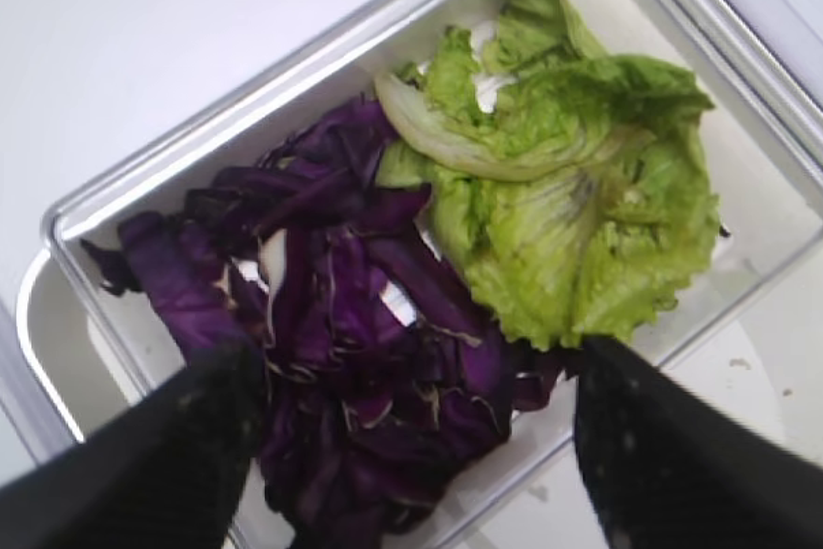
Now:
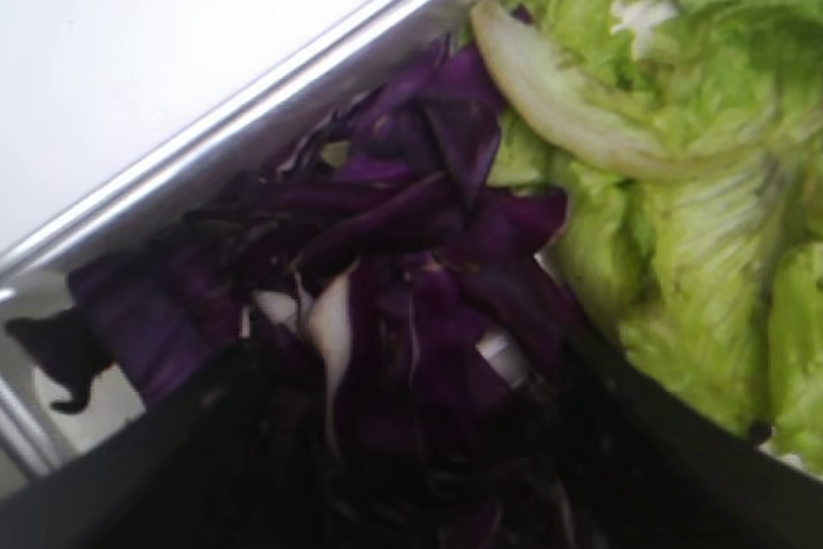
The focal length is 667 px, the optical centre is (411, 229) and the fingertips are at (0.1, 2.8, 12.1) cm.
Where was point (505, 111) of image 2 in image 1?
[398, 140]
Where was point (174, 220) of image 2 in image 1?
[181, 194]
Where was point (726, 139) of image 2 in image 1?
[545, 158]
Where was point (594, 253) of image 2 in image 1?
[454, 227]
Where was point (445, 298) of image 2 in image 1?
[354, 254]
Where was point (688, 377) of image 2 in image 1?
[511, 304]
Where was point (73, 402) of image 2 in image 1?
[112, 288]
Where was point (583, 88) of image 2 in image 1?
[443, 121]
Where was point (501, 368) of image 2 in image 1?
[398, 312]
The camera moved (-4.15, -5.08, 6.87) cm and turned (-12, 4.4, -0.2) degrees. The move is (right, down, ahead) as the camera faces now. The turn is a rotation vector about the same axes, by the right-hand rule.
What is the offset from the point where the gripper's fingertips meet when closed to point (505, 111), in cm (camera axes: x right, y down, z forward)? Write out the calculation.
Match in image 1: (398, 140)
Lens distortion: small
Without the rotation = (398, 140) rotated by (12, -4.4, 0.2) degrees = (345, -9)
Disparity in x = 345 - 505 = -160 px
Pixels from centre = 345 - 411 = -66 px
Depth = (focal length × move right - pixels from centre × move ahead) / disparity = (667 × (-4.15) - (-66) × 6.87) / (-160) = (-2768.05 - (-453.42)) / (-160) = -2314.63 / (-160) = 14.5 cm
Right of the camera = (x - centre x) × depth / focal length = (505 - 411) × 14.5 / 667 = 2.0 cm
Down from the camera = (y - centre y) × depth / focal length = (111 - 229) × 14.5 / 667 = -2.6 cm
From the fingertips = (right, down, depth) - fingertips = (2.0, -2.6, 14.5) - (0.1, 2.8, 12.1) = (1.9, -5.4, 2.4) cm
Between the fingers? no
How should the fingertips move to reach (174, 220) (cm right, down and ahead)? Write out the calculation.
Match in image 1: (181, 194)
Lens distortion: small
Without the rotation = (181, 194) rotated by (12, -4.4, 0.2) degrees = (113, 46)
Disparity in y = 46 - 220 = -174 px
Pixels from centre = 46 - 229 = -183 px
Depth = (focal length × move down - pixels from centre × move ahead) / disparity = (667 × (-5.08) - (-183) × 6.87) / (-174) = (-3388.36 - (-1257.21)) / (-174) = -2131.15 / (-174) = 12.2 cm
Right of the camera = (x - centre x) × depth / focal length = (174 - 411) × 12.2 / 667 = -4.3 cm
Down from the camera = (y - centre y) × depth / focal length = (220 - 229) × 12.2 / 667 = -0.2 cm
From the fingertips = (right, down, depth) - fingertips = (-4.3, -0.2, 12.2) - (0.1, 2.8, 12.1) = (-4.4, -3.0, 0.1) cm
Between the fingers? no
